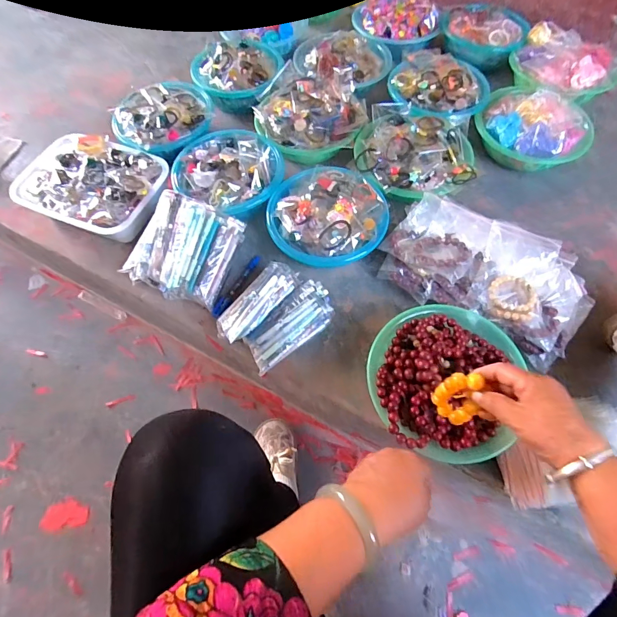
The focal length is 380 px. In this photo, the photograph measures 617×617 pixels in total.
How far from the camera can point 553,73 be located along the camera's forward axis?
87.2cm

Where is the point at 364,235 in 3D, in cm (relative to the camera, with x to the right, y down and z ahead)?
(10.2, -13.3, 69.8)

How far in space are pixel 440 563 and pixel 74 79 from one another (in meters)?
1.37

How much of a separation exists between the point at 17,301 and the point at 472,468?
1080mm

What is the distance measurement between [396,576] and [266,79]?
108.5cm

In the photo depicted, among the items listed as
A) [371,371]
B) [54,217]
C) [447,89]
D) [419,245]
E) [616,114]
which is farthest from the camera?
[616,114]

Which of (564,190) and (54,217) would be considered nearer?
(54,217)

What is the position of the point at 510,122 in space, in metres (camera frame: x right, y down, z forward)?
(0.429, -0.393, 0.807)

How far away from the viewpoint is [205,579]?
0.927 ft

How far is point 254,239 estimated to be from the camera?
79.1 cm

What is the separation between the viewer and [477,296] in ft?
2.12

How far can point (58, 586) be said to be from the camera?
0.69 m

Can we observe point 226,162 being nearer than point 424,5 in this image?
Yes

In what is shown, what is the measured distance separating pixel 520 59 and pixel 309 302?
0.84m

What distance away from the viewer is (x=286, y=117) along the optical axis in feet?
2.65

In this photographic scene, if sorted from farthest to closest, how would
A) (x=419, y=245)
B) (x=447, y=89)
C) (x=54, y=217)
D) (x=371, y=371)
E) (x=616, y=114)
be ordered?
(x=616, y=114) → (x=447, y=89) → (x=54, y=217) → (x=419, y=245) → (x=371, y=371)

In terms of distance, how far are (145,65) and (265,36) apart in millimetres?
343

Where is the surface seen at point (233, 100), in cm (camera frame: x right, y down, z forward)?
(-18.2, -50.7, 93.0)

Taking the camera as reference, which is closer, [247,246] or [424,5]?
[247,246]

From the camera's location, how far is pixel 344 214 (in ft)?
2.30

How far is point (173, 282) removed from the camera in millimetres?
652

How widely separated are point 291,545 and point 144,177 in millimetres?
734

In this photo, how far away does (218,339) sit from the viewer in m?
0.70
